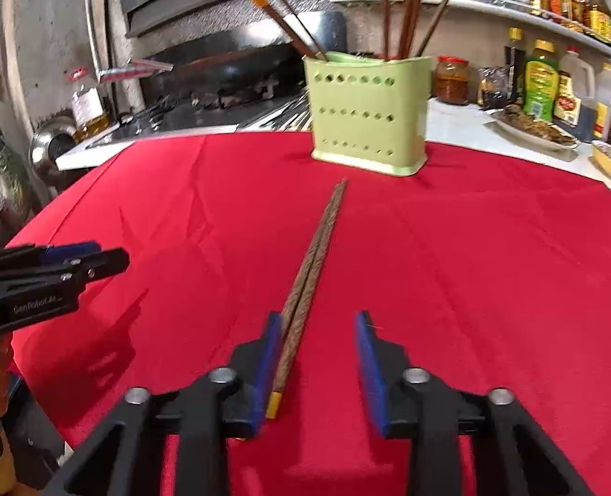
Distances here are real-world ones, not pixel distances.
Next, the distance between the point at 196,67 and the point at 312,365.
approx 64.7 centimeters
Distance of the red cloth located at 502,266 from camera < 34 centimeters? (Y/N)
Y
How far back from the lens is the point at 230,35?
Roughly 76.4 centimeters.
